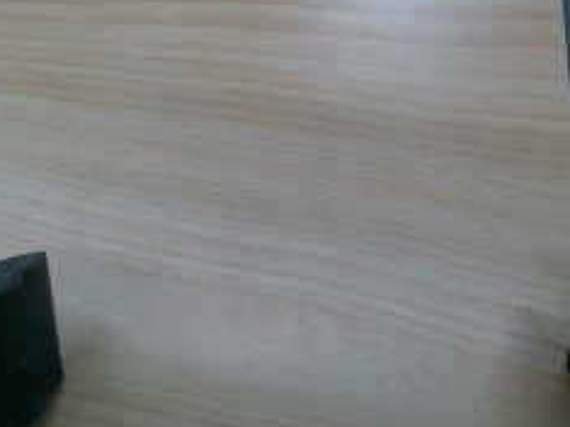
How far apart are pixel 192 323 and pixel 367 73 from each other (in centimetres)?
7.4

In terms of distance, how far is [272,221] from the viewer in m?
0.11

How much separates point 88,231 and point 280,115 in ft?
0.16

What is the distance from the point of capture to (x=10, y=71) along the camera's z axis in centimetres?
12.8

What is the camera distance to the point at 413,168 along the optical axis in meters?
0.12

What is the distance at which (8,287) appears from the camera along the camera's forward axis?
70 millimetres

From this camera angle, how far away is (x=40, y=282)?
7.7 cm

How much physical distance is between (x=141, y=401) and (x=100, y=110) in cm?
6.8

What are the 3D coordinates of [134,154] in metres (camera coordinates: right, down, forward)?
(-0.034, -0.013, 0.118)

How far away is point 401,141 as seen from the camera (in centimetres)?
12.1

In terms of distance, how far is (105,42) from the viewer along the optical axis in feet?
0.44

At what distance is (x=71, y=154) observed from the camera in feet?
0.39

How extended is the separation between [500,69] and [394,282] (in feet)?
0.21

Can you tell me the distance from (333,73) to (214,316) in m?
0.07

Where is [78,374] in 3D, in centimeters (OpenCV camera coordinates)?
(-3.8, 3.0, 9.4)

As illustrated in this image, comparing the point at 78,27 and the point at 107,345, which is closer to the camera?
the point at 107,345

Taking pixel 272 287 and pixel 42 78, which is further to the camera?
pixel 42 78

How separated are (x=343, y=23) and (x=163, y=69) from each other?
0.156 feet

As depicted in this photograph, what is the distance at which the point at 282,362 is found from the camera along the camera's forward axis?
9.6 cm

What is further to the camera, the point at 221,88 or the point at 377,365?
the point at 221,88

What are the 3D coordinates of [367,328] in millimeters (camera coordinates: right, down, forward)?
(16, 22, 100)
